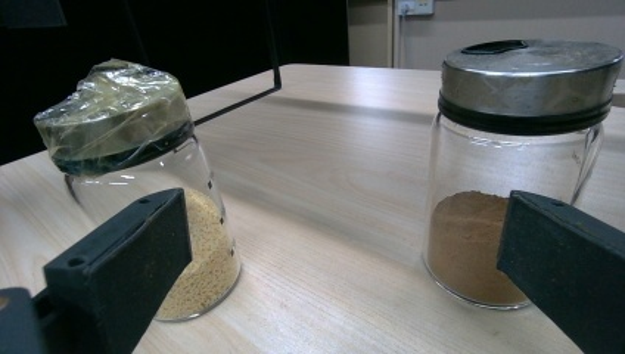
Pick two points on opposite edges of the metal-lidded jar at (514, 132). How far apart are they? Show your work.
True span ≈ 11.5 cm
Edges: (471, 301), (538, 40)
Apparent span = sqrt((538 - 471)^2 + (301 - 40)^2) = 269 px
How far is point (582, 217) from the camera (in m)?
0.073
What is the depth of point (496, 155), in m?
0.113
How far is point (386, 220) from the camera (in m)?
0.211
